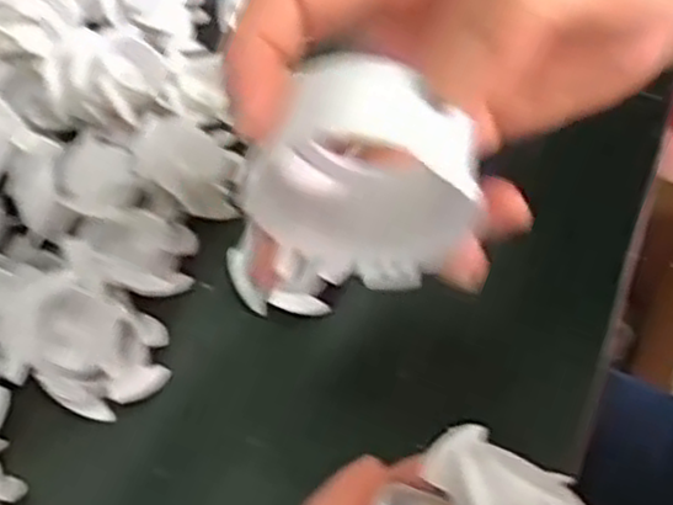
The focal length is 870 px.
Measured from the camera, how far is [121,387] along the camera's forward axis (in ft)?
0.978

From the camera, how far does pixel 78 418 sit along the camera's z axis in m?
0.303

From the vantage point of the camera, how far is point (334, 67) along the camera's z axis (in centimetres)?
19.5

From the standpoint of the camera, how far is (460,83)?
7.43 inches

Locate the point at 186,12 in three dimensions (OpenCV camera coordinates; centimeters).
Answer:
(-6.6, -10.7, 38.1)

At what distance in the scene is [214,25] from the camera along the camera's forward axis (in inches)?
15.23

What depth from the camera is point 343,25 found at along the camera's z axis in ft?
0.689

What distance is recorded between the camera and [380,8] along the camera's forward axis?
21.1 centimetres

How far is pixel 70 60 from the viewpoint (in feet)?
1.093

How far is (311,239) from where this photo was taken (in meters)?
0.222
